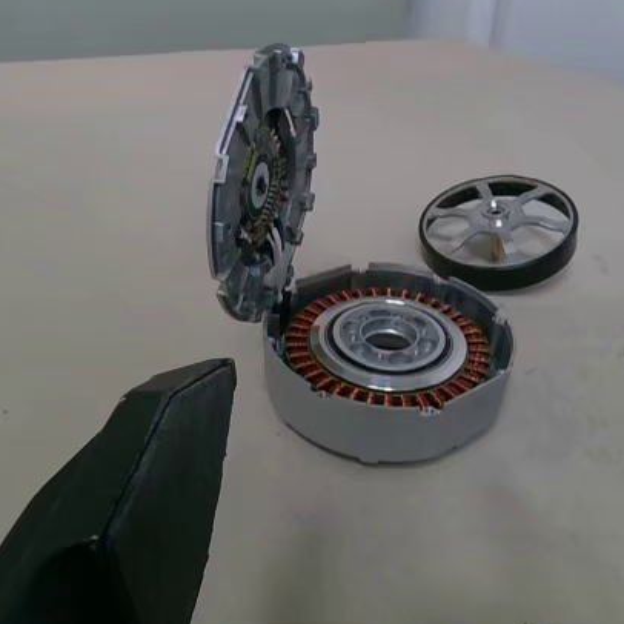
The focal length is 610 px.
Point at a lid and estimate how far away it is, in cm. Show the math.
Position in the image: (262, 197)
Edges: (252, 321), (272, 45)
Size in pixels = sqrt((272 - 252)^2 + (321 - 45)^2) = 277 px
Actual size: about 7.2 cm
Distance = focal length * actual size / size in pixels = 610 * 7.2 / 277 = 15.9 cm
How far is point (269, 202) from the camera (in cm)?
17.4
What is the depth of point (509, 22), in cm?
91.6
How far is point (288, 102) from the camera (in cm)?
16.6
